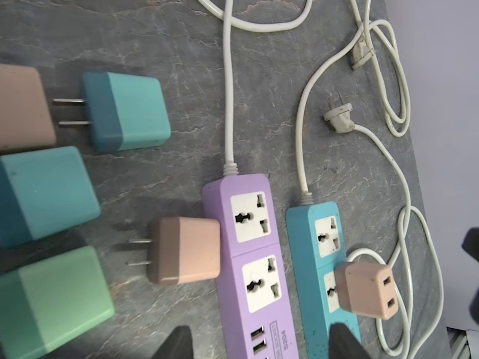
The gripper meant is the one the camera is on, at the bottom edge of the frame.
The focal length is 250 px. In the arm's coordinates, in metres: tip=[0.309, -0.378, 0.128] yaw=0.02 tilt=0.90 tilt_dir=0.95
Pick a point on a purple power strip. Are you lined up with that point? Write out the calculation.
Purple power strip: at (272, 319)
Going straight down, the gripper lands at: (158, 301)
Error right in the image ≈ 0.079 m
Error up in the image ≈ -0.017 m
Image right, in the arm's axes = (cos(yaw), sin(yaw)) = (cos(0.02), sin(0.02)) = (1.000, 0.020)
Image up, in the arm's axes = (-sin(yaw), cos(yaw)) = (-0.020, 1.000)
Move = error right × image right + error up × image up = 0.079 × (1.000, 0.020) + (-0.017) × (-0.020, 1.000) = (0.079, -0.015) m
Goal = tip + move = (0.309, -0.378) + (0.079, -0.015) = (0.388, -0.393) m
Length of the move = √(0.079² + (-0.015)²) = 0.080 m
Lined up (within 0.02 m)? 0.080 ≥ 0.02, so no
